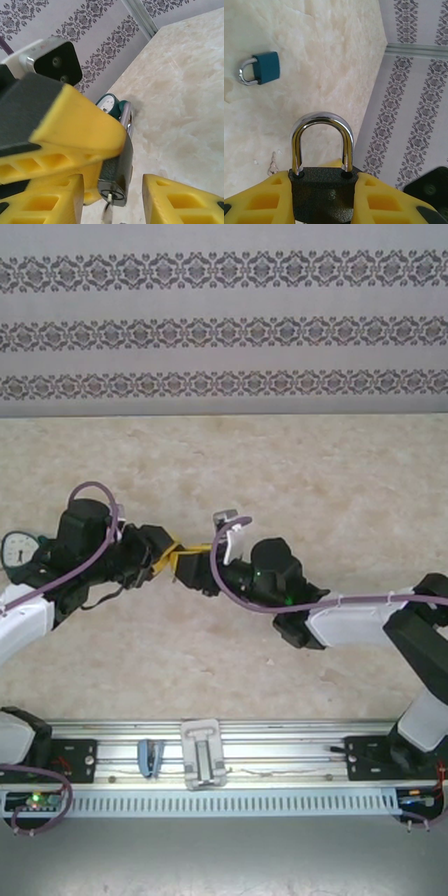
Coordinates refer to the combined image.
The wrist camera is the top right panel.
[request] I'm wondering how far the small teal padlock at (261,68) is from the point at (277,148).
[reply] 14.3 centimetres or so.
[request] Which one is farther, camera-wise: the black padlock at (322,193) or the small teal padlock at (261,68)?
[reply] The small teal padlock is more distant.
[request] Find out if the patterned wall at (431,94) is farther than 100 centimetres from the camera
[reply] nope
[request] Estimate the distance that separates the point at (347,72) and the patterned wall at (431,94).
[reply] Around 41.5 centimetres, point to point.
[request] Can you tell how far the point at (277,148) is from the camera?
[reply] It's about 31.6 centimetres away.
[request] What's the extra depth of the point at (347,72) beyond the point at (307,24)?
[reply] The point at (347,72) is farther by 19.0 centimetres.
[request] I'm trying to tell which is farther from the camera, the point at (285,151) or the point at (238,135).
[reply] The point at (285,151).
